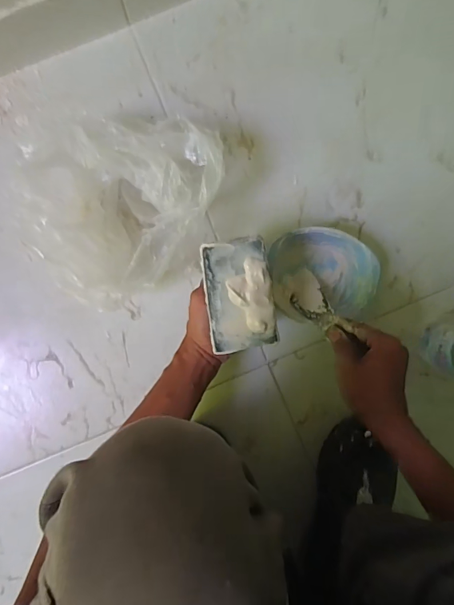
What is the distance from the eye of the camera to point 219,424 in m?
0.572

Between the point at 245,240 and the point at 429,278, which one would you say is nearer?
the point at 245,240

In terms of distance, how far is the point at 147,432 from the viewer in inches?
8.21

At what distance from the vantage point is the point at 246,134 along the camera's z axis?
55.4 cm

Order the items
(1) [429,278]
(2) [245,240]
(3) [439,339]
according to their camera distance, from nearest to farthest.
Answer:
(2) [245,240] < (3) [439,339] < (1) [429,278]

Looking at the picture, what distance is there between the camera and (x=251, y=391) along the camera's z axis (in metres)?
0.582

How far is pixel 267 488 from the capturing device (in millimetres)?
582

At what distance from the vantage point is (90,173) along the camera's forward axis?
50.0cm

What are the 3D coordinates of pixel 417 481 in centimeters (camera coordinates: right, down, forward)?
(18.9, 17.8, 40.9)

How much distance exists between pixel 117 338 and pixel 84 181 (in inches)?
8.16

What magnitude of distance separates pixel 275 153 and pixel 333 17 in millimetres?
188

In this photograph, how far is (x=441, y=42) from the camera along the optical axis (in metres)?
0.559

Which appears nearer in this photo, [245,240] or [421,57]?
[245,240]

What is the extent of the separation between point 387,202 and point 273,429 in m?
0.358

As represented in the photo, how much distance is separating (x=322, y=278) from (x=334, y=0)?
0.362 meters

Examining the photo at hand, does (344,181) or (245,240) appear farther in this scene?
(344,181)

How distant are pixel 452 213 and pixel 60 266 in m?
0.525

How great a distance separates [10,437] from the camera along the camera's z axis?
568mm

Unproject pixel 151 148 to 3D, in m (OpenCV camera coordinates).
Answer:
(-0.086, -0.175, 0.467)

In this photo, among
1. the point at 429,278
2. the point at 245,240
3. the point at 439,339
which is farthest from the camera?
the point at 429,278

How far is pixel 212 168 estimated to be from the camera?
0.457 metres

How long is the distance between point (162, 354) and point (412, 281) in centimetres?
36.9

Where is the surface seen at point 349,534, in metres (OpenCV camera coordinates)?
(0.132, 0.252, 0.445)
